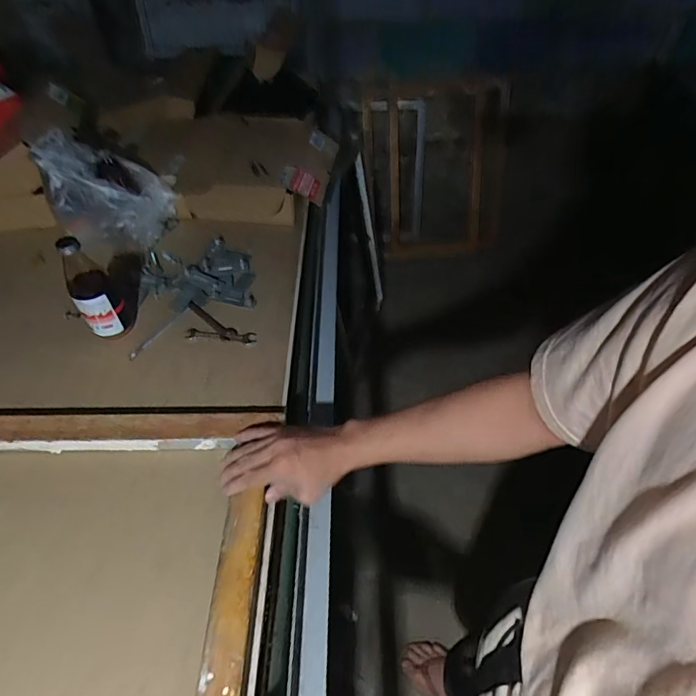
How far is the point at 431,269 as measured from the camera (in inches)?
79.20

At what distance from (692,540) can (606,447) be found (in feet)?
0.286

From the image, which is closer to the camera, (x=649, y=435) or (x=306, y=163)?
(x=649, y=435)

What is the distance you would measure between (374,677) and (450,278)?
148.6 centimetres

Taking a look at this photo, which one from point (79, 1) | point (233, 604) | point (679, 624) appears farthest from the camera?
point (79, 1)

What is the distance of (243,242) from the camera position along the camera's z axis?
862mm

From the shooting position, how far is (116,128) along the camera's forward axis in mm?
1015

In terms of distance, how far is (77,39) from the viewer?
53.05 inches

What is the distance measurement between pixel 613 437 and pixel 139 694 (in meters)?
0.485

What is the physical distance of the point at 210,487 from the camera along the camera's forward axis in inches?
21.78

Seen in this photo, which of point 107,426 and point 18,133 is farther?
point 18,133

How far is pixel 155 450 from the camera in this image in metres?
0.593

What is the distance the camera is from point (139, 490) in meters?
0.555

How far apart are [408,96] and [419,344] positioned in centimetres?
100.8

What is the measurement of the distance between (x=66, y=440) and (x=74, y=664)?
24.6cm

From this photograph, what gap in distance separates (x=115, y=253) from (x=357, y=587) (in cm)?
108.4

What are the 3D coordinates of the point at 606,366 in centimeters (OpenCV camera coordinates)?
(18.5, 1.3, 33.2)

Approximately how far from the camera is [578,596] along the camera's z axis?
14.42 inches

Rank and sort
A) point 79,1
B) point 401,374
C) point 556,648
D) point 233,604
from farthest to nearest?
point 401,374, point 79,1, point 233,604, point 556,648

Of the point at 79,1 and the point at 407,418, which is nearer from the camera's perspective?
the point at 407,418

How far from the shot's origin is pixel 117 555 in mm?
516

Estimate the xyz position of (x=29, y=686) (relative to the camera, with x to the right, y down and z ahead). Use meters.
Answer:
(-0.310, 0.329, 0.452)

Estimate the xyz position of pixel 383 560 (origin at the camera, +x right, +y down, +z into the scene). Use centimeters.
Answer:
(10.5, 63.0, 138.0)
